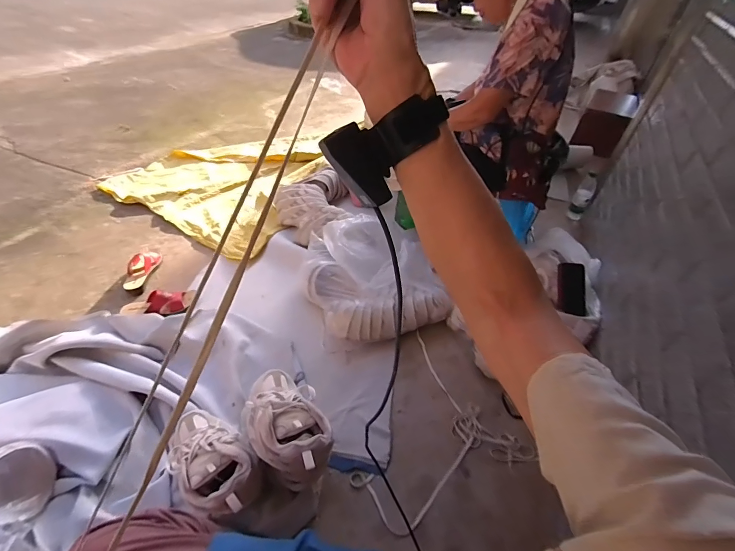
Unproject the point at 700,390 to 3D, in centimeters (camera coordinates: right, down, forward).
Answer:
(47.0, 16.2, 50.7)

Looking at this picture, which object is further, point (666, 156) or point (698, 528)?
point (666, 156)

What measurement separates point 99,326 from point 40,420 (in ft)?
1.143

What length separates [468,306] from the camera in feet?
1.032

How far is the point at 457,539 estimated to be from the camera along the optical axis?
0.784 m

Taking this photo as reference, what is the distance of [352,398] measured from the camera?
100.9 cm

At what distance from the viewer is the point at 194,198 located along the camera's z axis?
176.3 centimetres

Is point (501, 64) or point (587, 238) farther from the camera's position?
point (587, 238)

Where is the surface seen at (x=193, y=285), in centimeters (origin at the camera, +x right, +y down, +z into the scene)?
(-63.3, 3.6, 131.2)

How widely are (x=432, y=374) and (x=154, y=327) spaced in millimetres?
869

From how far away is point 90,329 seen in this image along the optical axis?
1.130m

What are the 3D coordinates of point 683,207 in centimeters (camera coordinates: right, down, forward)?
(71.0, -15.2, 80.7)

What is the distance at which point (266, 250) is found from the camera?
1.444m

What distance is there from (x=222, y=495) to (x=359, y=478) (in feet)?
1.130

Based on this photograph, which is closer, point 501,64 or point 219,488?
point 219,488

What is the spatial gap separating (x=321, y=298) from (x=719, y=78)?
4.118 ft

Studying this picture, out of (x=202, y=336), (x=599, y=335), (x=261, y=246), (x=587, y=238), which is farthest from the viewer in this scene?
(x=587, y=238)

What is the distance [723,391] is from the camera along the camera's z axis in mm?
465

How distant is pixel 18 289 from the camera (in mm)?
1277

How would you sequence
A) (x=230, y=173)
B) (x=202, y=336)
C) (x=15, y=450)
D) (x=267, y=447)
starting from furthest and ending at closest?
(x=230, y=173) → (x=202, y=336) → (x=15, y=450) → (x=267, y=447)

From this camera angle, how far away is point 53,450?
0.832 meters

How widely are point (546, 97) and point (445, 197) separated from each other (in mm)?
1010

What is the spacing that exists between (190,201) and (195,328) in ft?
2.904
